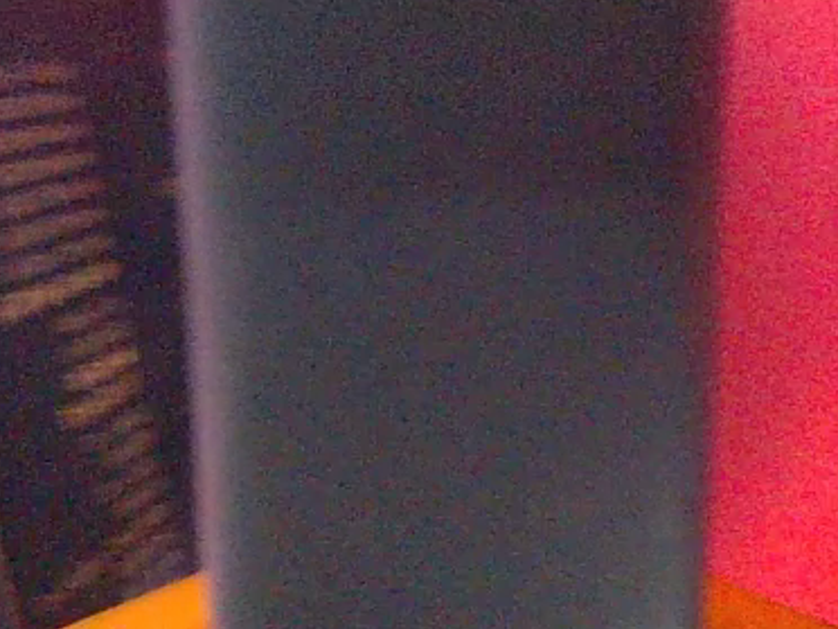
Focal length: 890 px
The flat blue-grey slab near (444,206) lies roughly 5.8 centimeters from the fingertips.
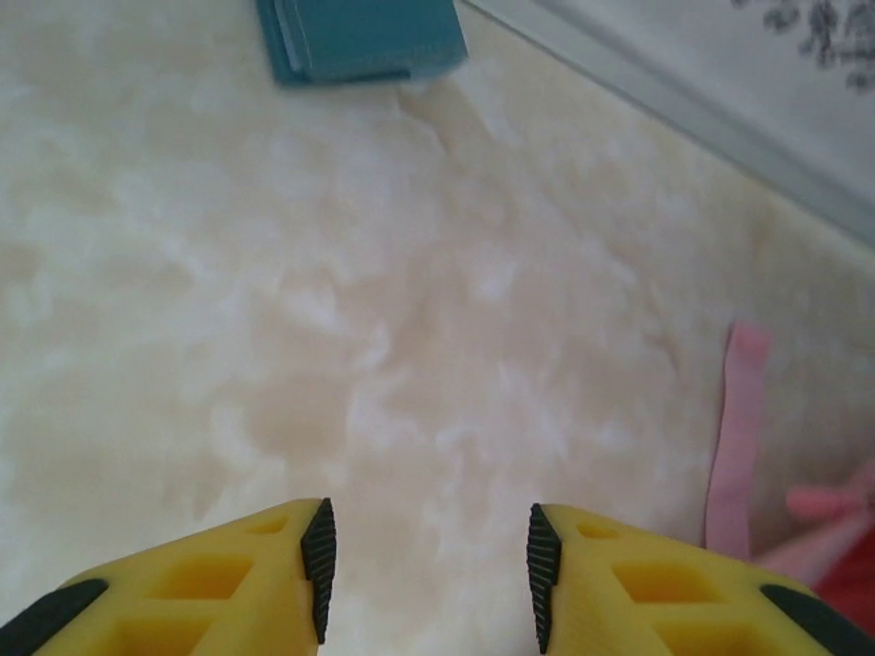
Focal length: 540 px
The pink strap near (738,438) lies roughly 24.4 centimeters from the fingertips.
